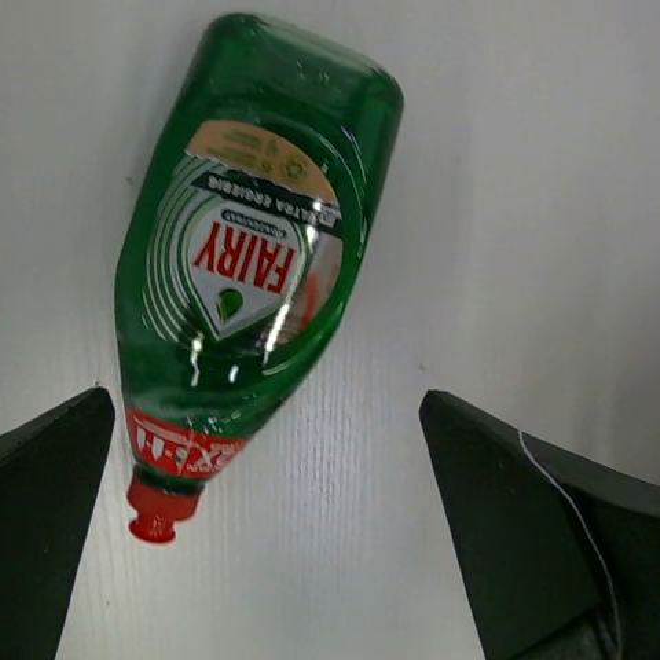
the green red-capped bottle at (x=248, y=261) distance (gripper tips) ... 2.7 inches
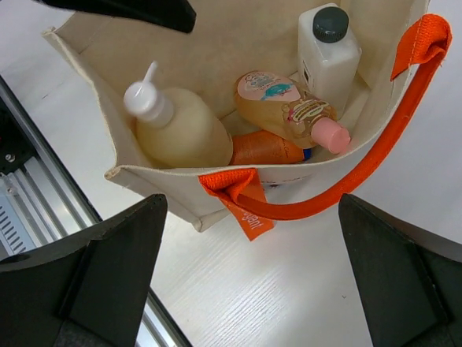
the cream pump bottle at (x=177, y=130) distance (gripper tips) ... 6.2 inches
